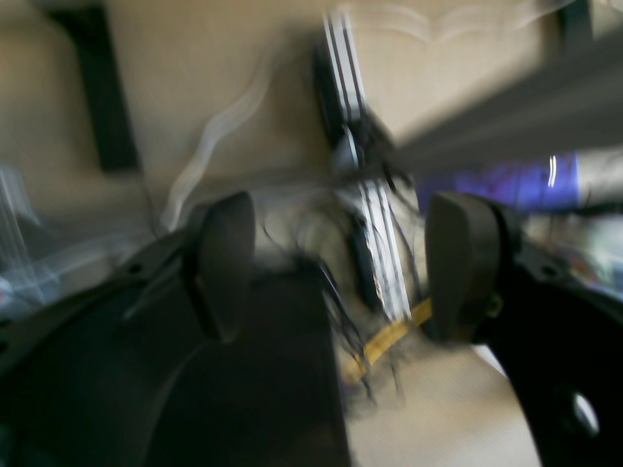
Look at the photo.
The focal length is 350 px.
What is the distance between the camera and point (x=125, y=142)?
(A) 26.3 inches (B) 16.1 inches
A
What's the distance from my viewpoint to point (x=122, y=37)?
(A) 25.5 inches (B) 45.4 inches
A
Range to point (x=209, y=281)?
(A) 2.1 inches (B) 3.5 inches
B
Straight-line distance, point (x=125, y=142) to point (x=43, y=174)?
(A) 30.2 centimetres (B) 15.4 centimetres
B
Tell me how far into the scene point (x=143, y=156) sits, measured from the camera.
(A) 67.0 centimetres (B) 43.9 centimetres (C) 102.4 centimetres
A
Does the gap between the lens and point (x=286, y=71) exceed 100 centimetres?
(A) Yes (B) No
B
